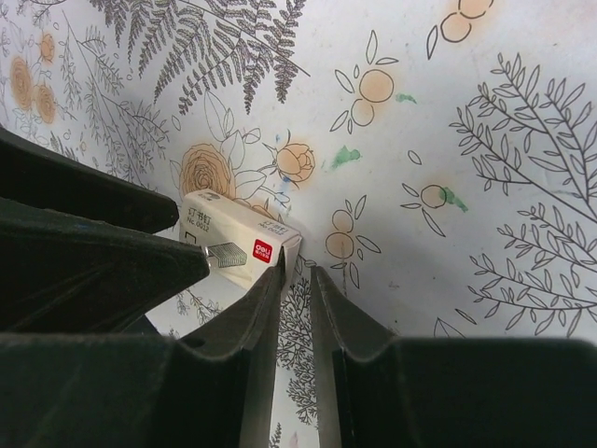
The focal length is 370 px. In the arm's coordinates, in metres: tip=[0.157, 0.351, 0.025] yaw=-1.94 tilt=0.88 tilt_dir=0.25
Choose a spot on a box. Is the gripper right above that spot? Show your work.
Box: at (243, 242)
Going straight down, the gripper lands at: (311, 268)
Gap right in the picture ≈ -0.021 m
Gap up in the picture ≈ 0.012 m
Picture right, in the arm's axes = (cos(yaw), sin(yaw)) = (cos(-1.94), sin(-1.94)) = (-0.361, -0.933)
Picture up, in the arm's axes = (-sin(yaw), cos(yaw)) = (0.933, -0.361)
Move = gap right × picture right + gap up × picture up = -0.021 × (-0.361, -0.933) + 0.012 × (0.933, -0.361) = (0.019, 0.015) m
Target = tip + move = (0.157, 0.351) + (0.019, 0.015) = (0.176, 0.366) m
Distance to move = √(0.019² + 0.015²) = 0.024 m
Lined up (within 0.02 m)? 0.024 ≥ 0.02, so no
